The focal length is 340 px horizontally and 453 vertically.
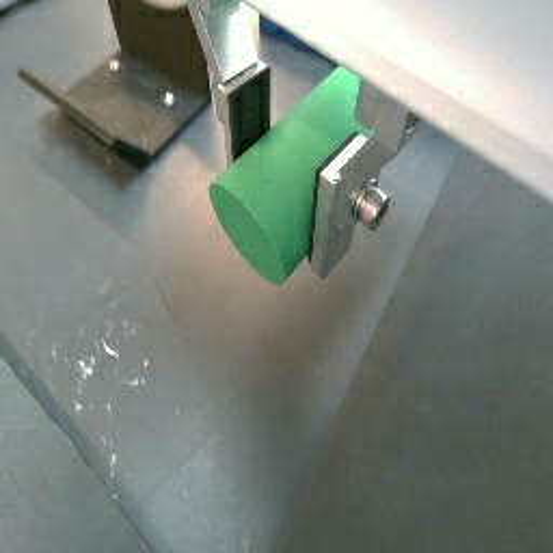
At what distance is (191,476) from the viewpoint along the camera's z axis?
179mm

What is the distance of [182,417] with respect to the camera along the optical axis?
19.2 cm

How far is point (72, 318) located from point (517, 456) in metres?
0.241

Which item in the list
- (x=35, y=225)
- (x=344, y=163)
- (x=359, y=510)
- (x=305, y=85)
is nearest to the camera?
(x=344, y=163)

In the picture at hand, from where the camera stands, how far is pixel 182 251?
24.4 centimetres

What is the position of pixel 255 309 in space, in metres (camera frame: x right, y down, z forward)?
(-0.009, 0.017, 0.223)

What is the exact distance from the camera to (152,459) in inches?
7.19

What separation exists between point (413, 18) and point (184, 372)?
180mm

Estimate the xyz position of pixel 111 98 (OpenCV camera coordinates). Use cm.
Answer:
(-14.9, -12.5, 31.2)

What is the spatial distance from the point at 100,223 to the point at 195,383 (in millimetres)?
128

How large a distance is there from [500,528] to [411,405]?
0.053 metres

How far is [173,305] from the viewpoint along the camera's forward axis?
22.4 centimetres

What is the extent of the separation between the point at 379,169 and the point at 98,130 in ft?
0.722

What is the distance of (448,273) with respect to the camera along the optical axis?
195 millimetres

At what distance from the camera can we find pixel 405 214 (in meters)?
0.258

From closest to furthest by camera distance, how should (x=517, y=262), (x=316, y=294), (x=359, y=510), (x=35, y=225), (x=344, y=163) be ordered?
1. (x=344, y=163)
2. (x=359, y=510)
3. (x=517, y=262)
4. (x=316, y=294)
5. (x=35, y=225)

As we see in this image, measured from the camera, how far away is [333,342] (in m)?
0.212

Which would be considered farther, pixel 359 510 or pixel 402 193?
pixel 402 193

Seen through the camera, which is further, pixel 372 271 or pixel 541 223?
pixel 372 271

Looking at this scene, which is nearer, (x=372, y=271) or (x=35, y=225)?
(x=372, y=271)

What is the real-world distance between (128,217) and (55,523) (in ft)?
0.531

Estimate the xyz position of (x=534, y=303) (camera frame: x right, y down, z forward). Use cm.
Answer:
(11.4, 0.9, 14.4)

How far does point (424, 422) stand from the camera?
0.475ft
